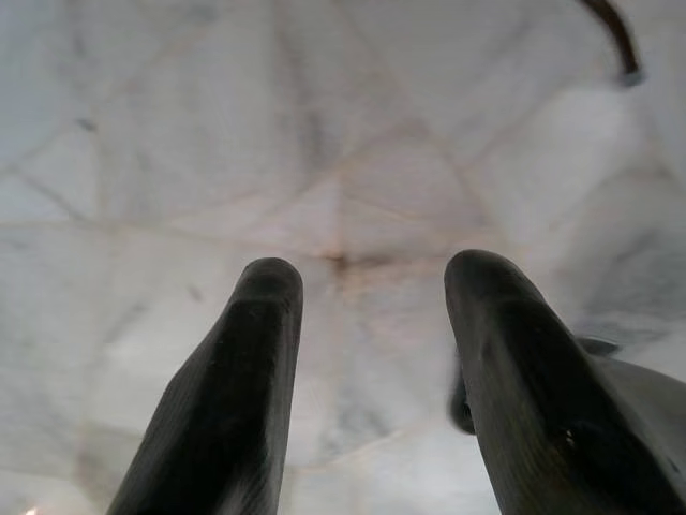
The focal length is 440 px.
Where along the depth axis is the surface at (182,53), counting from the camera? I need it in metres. Approximately 0.821 m.
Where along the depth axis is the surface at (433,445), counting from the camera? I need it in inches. Estimated at 25.0 in.
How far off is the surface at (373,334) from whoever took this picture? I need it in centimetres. Its depth is about 64.4 cm.
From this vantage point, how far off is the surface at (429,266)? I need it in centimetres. That's 64.3 cm.
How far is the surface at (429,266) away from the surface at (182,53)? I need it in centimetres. 61.8 cm or so.
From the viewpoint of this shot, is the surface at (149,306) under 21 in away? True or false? false
